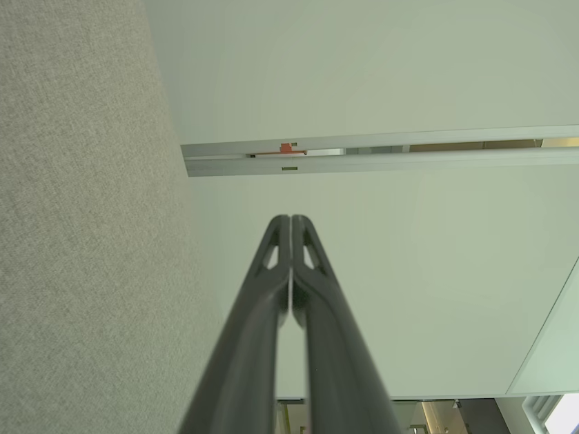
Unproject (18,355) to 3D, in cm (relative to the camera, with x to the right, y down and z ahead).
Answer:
(-14.2, 7.3, 17.1)

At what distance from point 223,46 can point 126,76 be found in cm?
40.3

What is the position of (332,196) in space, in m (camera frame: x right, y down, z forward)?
(0.102, -0.048, 0.798)

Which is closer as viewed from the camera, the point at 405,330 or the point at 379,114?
the point at 379,114

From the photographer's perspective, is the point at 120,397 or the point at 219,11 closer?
the point at 120,397

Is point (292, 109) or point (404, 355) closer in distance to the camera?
point (292, 109)

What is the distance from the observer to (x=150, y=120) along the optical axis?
32.6cm

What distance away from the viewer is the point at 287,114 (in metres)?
0.701

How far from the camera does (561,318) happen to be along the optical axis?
41.09 inches

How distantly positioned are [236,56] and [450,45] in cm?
40.5

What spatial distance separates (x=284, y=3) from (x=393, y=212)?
510mm

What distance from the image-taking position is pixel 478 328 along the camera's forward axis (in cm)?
104.5

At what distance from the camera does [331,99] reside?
682mm

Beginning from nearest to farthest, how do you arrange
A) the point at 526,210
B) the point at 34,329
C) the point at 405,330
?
the point at 34,329, the point at 526,210, the point at 405,330

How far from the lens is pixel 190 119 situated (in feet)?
2.327

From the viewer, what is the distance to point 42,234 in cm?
18.7

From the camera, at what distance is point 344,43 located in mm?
625

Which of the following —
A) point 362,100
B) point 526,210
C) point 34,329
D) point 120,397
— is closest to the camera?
point 34,329

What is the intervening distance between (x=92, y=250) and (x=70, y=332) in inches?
2.14

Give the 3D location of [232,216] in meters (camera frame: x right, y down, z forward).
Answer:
(-0.140, -0.003, 0.830)

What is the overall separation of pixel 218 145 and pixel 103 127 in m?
0.504

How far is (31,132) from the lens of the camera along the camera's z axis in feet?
0.588

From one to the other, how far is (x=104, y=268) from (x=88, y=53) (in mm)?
156
